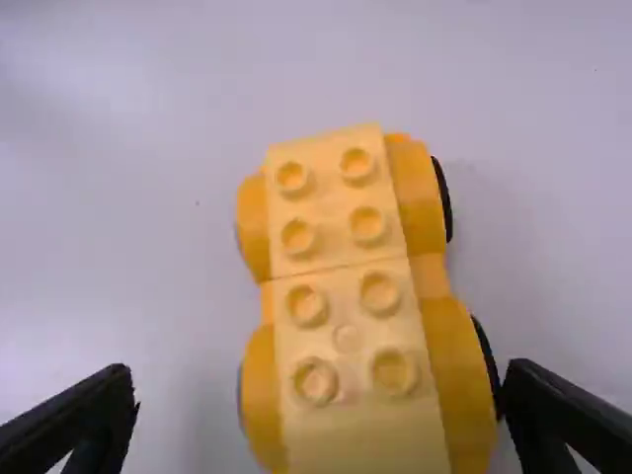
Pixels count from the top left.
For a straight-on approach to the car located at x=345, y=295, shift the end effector 0.6 centimetres right and 2.4 centimetres up.
